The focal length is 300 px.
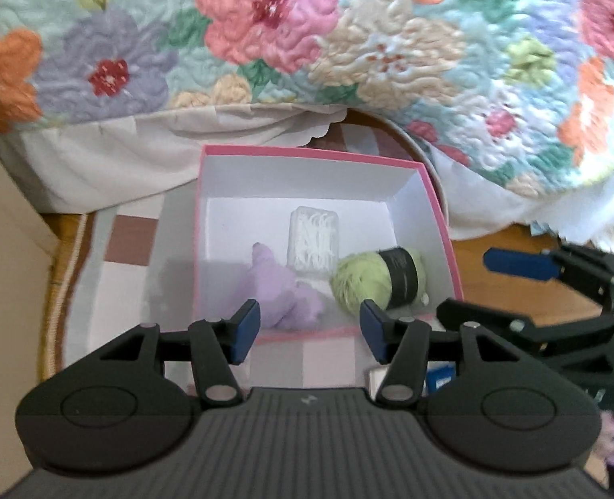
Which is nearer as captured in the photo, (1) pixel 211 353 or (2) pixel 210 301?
(1) pixel 211 353

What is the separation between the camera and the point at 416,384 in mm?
64

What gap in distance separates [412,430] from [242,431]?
1.33 inches

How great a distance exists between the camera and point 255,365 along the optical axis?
1.034 feet

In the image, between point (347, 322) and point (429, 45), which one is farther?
point (347, 322)

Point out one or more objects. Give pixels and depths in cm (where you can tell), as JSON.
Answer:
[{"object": "pink box", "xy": [436, 214], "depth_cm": 34.2}, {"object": "clear packet", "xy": [313, 241]}, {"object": "purple toy", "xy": [280, 294], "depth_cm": 32.2}]

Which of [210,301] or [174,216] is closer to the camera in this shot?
[210,301]

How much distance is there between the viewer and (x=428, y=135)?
33.2cm

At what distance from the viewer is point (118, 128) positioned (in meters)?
0.269

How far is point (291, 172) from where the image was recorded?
1.147 feet

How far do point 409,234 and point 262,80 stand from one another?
10.88 inches

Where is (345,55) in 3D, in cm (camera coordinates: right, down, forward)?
(3.8, -19.0, 24.9)

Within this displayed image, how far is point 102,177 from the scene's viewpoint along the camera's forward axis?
297mm

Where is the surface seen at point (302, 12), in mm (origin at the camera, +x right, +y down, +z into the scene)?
(-4, -223, 217)

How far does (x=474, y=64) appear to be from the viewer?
21.4cm

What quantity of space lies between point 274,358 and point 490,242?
46.6 centimetres

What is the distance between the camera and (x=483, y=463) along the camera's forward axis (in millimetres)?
37

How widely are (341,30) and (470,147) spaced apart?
0.210 meters
